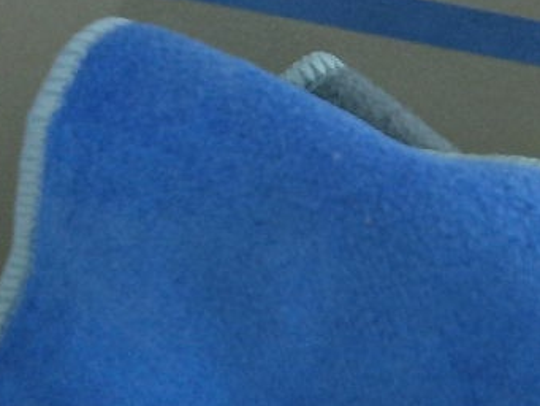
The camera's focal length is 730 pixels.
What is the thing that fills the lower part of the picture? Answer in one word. Cloth
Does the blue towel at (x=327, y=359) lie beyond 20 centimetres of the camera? no
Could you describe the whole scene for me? A fuzzy blue cloth with pale blue stitching along its edge takes up most of the view. A darker, greyish corner of fabric pokes out from behind it. The background is a plain grey-brown surface with a blue stripe near the top right.
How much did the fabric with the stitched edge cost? I can't tell its price from the photo.
